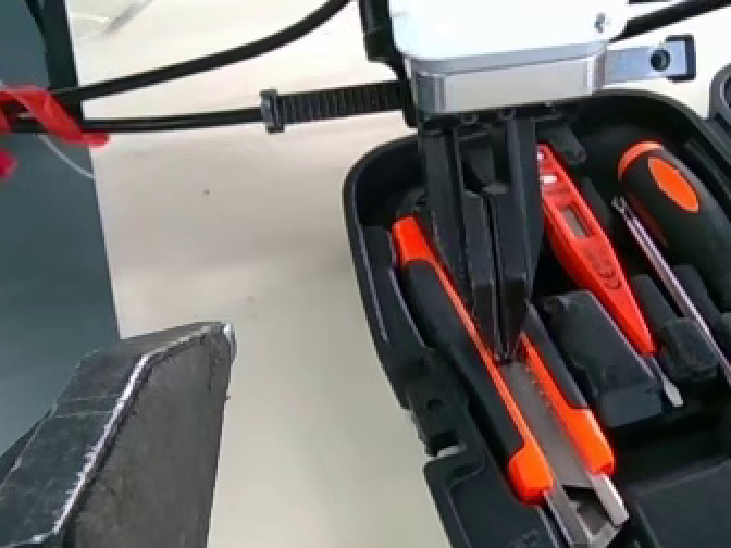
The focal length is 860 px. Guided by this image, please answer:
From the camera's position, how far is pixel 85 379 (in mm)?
78

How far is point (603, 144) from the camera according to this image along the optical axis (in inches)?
12.74

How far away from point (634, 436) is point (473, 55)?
122 millimetres

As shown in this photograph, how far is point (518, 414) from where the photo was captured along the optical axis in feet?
0.780

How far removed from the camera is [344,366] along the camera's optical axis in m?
0.275

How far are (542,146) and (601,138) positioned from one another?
0.027 metres

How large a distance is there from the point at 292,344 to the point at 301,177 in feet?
0.283

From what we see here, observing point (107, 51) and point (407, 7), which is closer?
point (407, 7)

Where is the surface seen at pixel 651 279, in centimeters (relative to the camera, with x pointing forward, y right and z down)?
(27.4, 9.3, 0.2)

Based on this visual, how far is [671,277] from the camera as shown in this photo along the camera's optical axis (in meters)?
0.269

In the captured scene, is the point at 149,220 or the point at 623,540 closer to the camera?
the point at 623,540

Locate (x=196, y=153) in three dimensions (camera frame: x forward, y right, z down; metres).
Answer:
(0.365, -0.068, -0.049)

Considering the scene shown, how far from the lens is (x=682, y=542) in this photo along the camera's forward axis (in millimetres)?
207

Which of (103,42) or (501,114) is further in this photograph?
(103,42)

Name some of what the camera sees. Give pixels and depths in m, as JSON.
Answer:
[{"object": "orange-and-black screwdriver", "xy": [690, 222], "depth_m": 0.280}, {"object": "knife", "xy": [540, 438], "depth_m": 0.233}]

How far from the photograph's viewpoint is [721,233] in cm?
27.3

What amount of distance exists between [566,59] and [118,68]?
11.36 inches

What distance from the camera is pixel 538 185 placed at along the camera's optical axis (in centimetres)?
23.1
